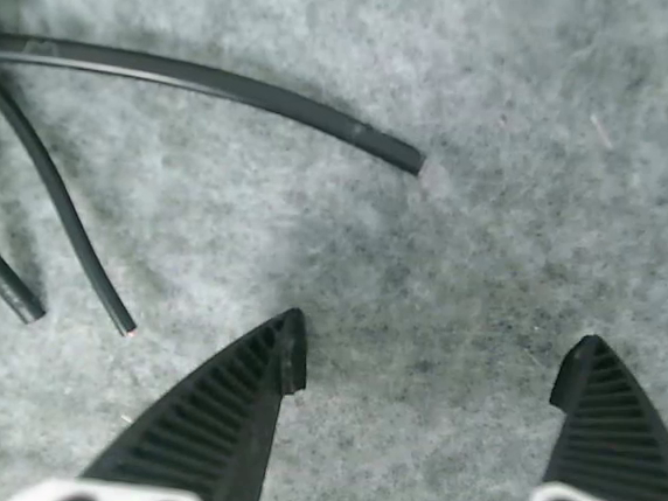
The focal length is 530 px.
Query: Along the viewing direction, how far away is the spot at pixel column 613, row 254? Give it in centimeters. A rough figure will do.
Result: Roughly 12 cm from the viewpoint.
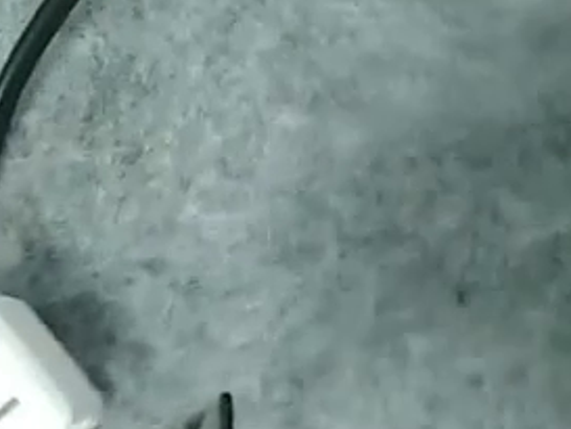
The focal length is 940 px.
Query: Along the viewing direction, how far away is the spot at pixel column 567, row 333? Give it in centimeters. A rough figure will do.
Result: Roughly 14 cm from the viewpoint.
